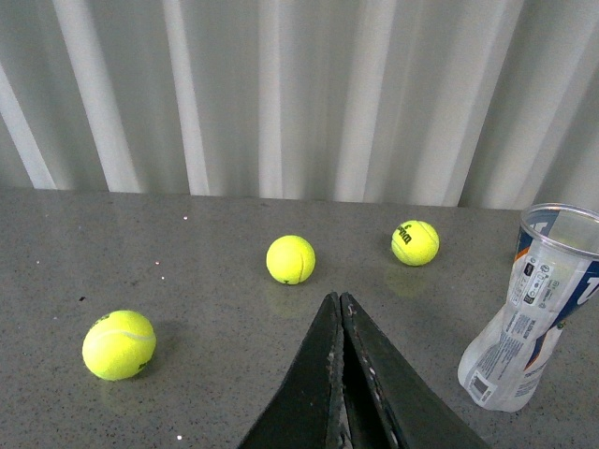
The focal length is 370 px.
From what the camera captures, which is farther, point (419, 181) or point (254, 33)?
point (419, 181)

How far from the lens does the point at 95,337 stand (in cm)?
35.8

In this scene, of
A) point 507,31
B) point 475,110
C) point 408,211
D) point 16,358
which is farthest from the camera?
point 408,211

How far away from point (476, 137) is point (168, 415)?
0.632m

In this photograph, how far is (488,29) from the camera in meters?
0.551

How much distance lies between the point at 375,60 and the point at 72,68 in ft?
1.616

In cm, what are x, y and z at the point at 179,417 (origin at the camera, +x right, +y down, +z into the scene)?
(-11.3, 17.8, 35.1)

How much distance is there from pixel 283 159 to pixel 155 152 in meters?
0.245

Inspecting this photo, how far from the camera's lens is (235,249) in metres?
0.585

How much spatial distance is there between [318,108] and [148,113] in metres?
0.302

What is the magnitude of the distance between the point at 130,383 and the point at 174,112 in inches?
17.90

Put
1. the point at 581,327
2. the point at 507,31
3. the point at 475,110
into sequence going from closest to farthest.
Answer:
the point at 581,327 → the point at 507,31 → the point at 475,110

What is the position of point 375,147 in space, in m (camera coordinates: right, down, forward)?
(0.136, -0.147, 0.665)

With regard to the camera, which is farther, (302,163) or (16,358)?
(302,163)

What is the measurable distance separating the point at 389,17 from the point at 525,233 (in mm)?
409

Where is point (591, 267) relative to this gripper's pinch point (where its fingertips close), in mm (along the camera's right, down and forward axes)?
(197, 5, 158)

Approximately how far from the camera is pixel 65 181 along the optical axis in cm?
73.3

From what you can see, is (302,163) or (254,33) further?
(302,163)

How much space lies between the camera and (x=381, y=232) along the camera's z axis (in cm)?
65.0

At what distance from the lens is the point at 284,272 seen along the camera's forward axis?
1.613 feet

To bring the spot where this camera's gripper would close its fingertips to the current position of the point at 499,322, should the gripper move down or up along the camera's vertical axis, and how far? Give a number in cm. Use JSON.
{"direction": "down", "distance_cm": 6.4}

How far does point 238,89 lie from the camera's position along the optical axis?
2.074 feet

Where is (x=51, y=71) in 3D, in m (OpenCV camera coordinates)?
(-0.417, -0.267, 0.624)

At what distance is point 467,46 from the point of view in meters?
0.575

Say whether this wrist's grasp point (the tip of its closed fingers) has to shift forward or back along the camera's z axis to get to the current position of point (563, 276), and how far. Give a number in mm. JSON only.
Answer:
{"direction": "forward", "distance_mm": 168}

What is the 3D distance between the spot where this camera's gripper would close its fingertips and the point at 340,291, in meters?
0.421

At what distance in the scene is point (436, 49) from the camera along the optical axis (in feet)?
1.939
